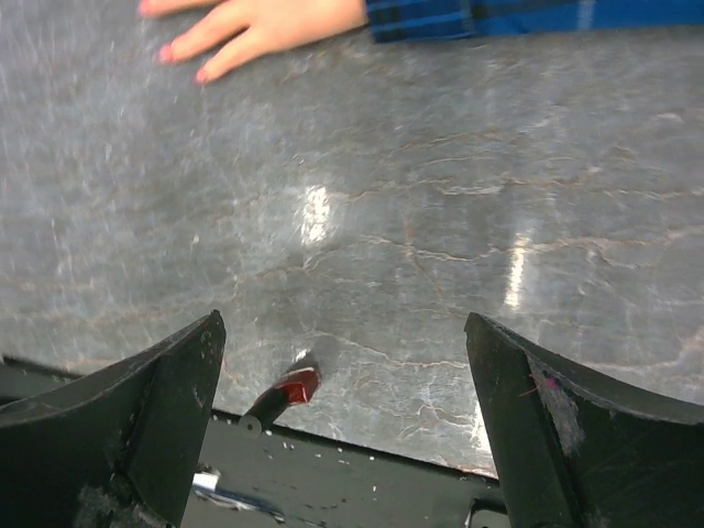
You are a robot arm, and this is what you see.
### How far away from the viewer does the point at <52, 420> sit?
6.2 cm.

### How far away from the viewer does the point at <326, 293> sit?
28.5 cm.

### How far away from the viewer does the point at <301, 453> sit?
30.4 cm.

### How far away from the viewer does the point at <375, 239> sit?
27.2 cm.

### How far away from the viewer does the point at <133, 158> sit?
30.9 cm.

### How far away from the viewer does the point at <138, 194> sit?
31.2 cm.

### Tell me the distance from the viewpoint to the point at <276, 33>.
24.2 cm.

